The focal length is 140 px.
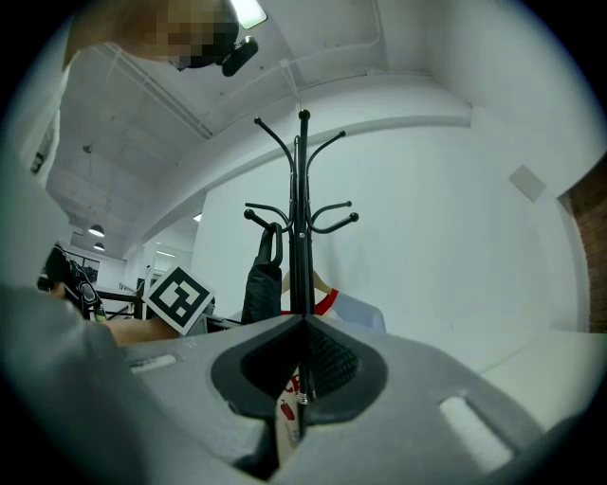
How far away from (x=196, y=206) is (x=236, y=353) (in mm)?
1982

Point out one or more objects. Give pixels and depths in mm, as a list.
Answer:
- pole (302, 236): 329 mm

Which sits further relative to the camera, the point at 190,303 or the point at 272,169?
the point at 272,169

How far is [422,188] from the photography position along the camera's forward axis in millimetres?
562

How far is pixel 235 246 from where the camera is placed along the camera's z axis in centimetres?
86.6

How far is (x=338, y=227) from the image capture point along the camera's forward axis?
1.062 ft

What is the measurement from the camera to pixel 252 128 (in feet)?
4.323

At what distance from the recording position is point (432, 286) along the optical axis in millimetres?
441

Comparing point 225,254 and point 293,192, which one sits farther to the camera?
point 225,254

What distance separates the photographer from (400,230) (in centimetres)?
55.4

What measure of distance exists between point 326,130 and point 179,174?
252.3cm

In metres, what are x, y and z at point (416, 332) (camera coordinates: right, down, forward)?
(0.432, 0.351, 0.411)

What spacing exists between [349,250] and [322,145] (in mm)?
430

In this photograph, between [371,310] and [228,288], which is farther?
[228,288]

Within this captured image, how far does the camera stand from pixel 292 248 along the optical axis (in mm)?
335

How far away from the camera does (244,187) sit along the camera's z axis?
1.033 metres

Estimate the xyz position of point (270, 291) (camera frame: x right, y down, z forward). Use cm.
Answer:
(-5.9, 8.7, 24.2)

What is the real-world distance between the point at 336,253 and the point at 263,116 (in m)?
1.812
